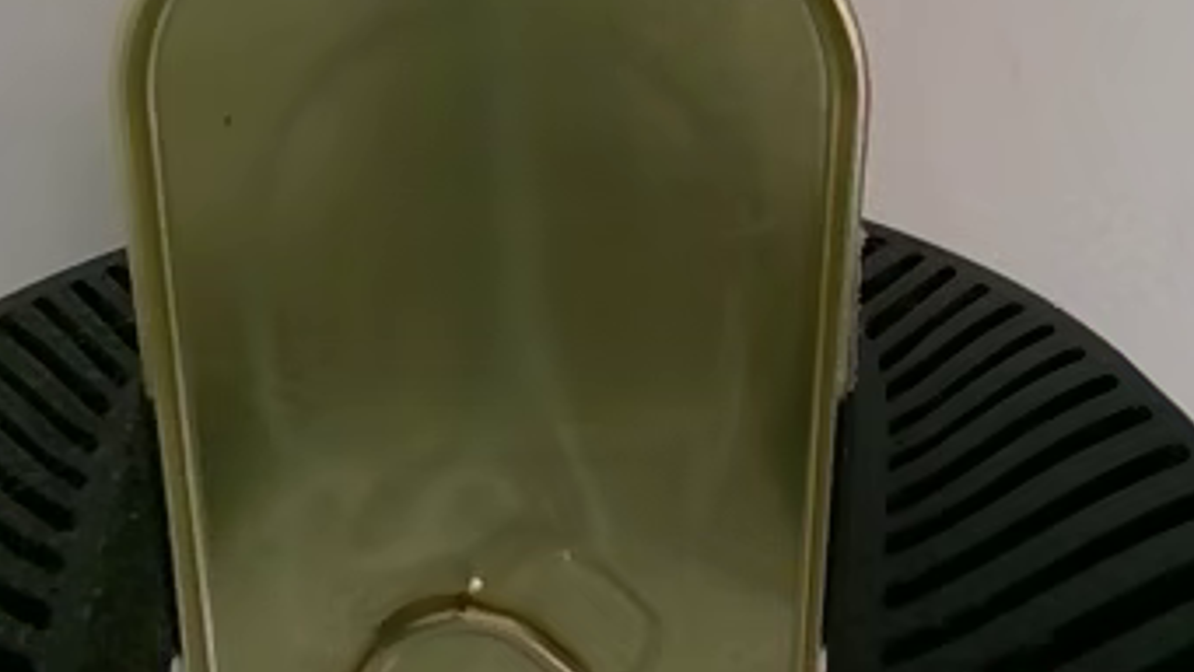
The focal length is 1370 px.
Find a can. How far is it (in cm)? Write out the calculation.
Pixel: (502, 393)
Edge pixels: (159, 414), (835, 414)
Span in the image = 835 − 159 = 676 px
Actual span ≈ 5.2 cm
Depth = focal length × actual span ÷ span in the image = 1370 × 5.2 ÷ 676 = 10.5 cm
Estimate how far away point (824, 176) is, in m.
0.103
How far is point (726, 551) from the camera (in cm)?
11.1
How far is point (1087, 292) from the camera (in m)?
0.188
